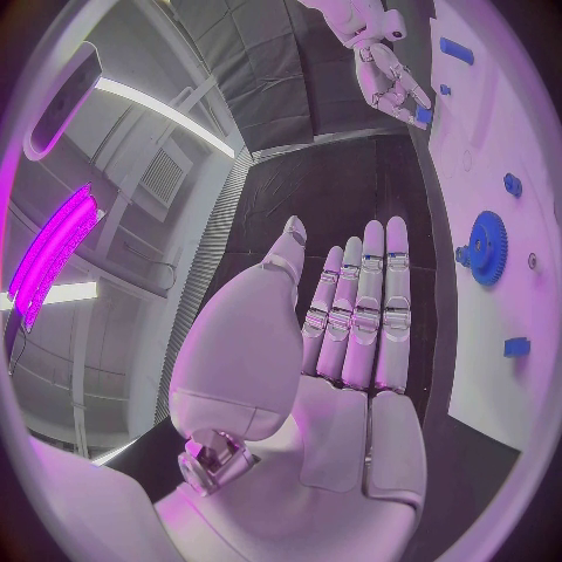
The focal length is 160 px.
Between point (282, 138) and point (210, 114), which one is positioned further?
point (210, 114)

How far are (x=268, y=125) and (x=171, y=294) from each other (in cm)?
168.8

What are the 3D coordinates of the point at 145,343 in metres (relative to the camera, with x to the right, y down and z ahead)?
(-1.672, 0.593, 1.444)

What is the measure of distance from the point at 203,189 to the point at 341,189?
6.125 ft

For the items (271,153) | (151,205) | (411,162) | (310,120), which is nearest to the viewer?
(411,162)

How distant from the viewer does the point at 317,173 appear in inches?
37.73

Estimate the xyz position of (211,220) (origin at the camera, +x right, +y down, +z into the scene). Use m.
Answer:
(-0.739, -0.511, 1.486)

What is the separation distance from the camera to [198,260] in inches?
56.01

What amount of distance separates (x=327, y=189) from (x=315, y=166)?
22.2 cm

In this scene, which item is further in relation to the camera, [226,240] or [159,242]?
[159,242]

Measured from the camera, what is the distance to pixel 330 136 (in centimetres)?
103.0

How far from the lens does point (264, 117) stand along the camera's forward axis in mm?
1017

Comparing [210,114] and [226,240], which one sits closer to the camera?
[226,240]

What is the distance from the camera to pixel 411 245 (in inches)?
22.88

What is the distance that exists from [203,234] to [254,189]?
69.2 centimetres

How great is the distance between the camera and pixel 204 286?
1.265 meters

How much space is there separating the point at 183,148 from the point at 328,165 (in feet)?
7.408

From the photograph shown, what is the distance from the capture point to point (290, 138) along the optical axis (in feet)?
3.683

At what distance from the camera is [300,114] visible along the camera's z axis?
950 mm

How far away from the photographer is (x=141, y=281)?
1.506m

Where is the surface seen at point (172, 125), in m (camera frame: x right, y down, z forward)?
(-1.461, -1.661, 1.397)

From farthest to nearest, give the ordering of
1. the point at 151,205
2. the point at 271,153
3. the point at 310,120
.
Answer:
the point at 151,205 > the point at 271,153 > the point at 310,120

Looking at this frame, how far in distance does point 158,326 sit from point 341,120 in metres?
2.420
